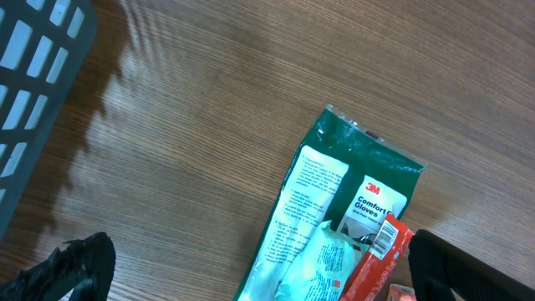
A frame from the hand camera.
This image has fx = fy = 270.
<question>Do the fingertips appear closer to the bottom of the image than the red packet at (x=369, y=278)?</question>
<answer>No.</answer>
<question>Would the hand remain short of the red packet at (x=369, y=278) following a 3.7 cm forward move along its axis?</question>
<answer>yes</answer>
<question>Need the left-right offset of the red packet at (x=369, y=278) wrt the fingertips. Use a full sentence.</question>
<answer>To line the gripper up with the red packet at (x=369, y=278), it needs to move 8.9 cm to the right.</answer>
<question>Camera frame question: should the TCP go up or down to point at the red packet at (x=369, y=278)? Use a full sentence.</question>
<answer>From the wrist cam's viewpoint, getting the tool on the red packet at (x=369, y=278) means going down.</answer>
